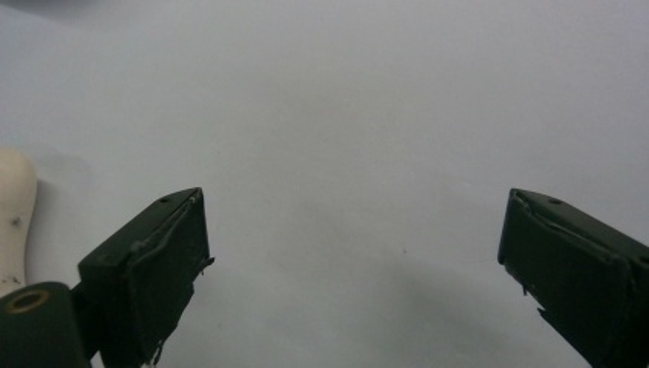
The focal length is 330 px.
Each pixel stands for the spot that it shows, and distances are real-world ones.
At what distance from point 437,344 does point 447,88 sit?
12.5cm

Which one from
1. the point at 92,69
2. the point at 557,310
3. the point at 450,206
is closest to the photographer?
the point at 557,310

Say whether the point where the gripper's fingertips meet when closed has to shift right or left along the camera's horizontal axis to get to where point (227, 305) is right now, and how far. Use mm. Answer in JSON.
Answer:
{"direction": "left", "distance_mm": 45}

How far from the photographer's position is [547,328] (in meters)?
0.12

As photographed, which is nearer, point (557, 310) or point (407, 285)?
point (557, 310)

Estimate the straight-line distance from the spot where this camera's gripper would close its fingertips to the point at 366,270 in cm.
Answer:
3.5

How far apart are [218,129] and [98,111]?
6.0 cm

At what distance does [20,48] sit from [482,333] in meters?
0.26

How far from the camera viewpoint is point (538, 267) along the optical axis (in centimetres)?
7.7

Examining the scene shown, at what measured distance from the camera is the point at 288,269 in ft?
0.43

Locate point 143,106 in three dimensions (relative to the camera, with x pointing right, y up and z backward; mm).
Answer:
(-89, 38, -163)

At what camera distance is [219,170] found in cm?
14.9

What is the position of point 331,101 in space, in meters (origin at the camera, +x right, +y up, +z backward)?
(0.004, 0.041, -0.169)

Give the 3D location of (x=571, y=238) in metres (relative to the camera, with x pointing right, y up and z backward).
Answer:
(0.051, -0.011, -0.069)

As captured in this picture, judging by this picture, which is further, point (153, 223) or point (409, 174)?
point (409, 174)

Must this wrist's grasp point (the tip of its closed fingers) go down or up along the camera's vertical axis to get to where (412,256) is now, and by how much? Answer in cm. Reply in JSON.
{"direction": "down", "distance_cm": 2.3}

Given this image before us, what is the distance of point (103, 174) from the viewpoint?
0.15 metres

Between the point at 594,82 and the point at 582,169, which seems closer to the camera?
the point at 582,169

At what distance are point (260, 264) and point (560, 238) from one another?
99 mm

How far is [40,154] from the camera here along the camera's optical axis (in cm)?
14.9

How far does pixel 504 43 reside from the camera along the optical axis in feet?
0.63

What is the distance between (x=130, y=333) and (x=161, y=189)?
93mm

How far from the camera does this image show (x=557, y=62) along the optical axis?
188 mm

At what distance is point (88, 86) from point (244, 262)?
12.4cm

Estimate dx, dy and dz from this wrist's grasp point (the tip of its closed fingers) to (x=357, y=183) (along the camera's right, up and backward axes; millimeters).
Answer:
(6, 7, -37)

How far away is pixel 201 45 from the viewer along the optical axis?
0.18m

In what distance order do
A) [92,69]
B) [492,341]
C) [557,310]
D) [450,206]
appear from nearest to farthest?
[557,310]
[492,341]
[450,206]
[92,69]
